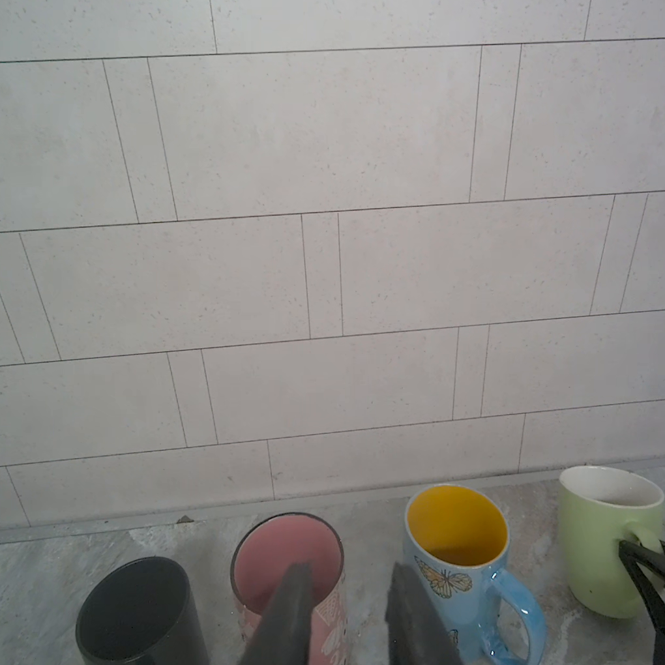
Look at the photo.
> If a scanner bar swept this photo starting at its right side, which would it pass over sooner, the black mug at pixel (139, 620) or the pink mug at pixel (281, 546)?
the pink mug
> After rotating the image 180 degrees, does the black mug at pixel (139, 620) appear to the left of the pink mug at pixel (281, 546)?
no
